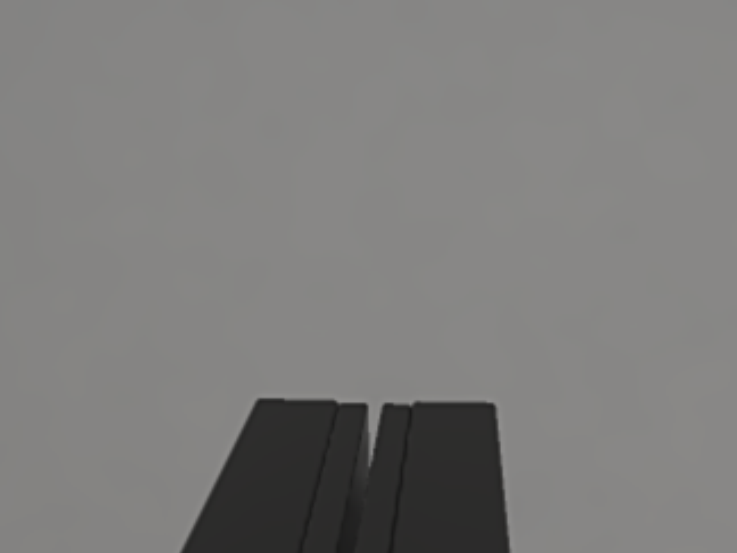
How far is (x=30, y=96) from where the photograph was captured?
8.94 inches

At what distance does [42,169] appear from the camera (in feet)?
0.76

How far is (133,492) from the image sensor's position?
0.26 m

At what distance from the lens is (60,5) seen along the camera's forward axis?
0.720 ft

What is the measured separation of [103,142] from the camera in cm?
22.9

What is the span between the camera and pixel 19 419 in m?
0.26

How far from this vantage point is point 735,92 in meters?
0.21
